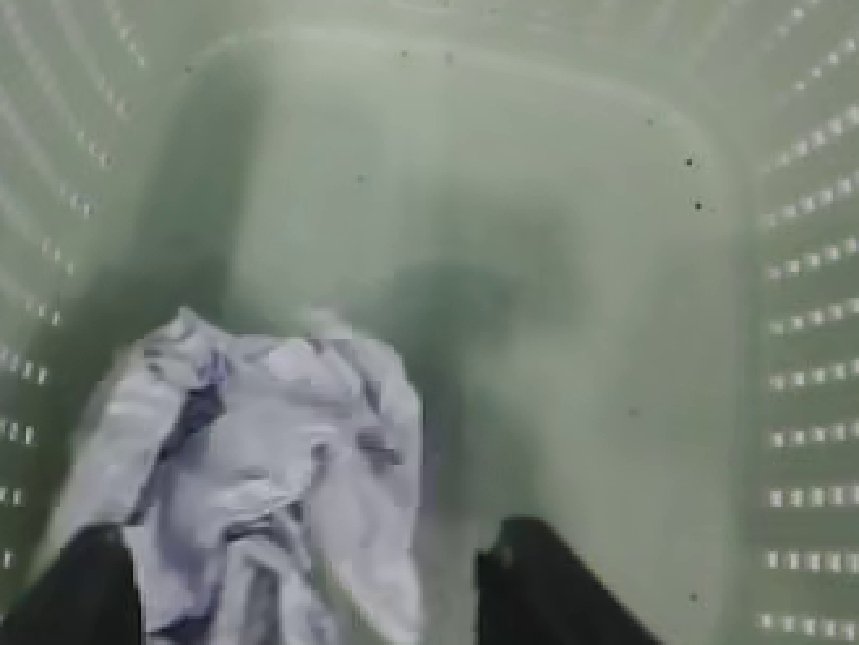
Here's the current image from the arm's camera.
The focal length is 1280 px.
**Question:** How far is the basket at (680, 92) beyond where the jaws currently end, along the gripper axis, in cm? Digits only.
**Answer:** 14.0

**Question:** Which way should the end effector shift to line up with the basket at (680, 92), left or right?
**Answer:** right

